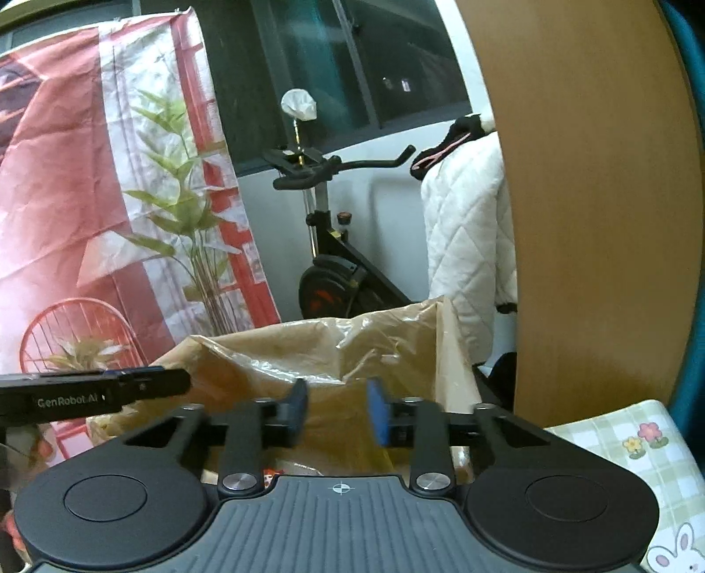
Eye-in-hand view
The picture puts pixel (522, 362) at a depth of 0.525 m.
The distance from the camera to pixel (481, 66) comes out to 0.347 m.
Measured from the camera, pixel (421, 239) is 1.286 m away.
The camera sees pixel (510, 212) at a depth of 0.582 m.
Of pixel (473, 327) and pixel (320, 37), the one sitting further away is pixel (320, 37).
